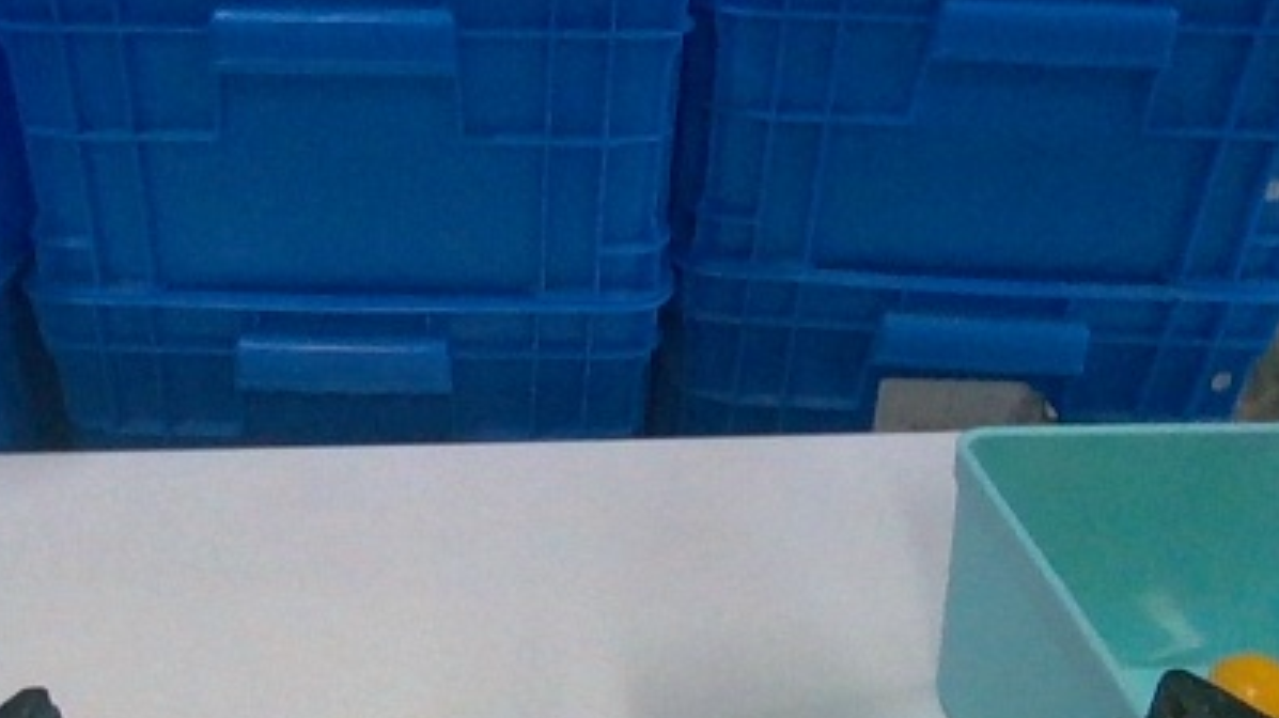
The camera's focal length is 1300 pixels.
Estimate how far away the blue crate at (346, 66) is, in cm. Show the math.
Actual span ≈ 28.6 cm
Opposite edges: (15, 70), (678, 64)
Apparent span = √((678 - 15)² + (70 - 64)²) = 663 px
Distance = focal length × actual span / apparent span = 1300 × 28.6 / 663 = 56.1 cm
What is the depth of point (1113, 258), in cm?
64.0
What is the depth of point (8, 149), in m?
0.596
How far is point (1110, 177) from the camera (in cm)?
61.9
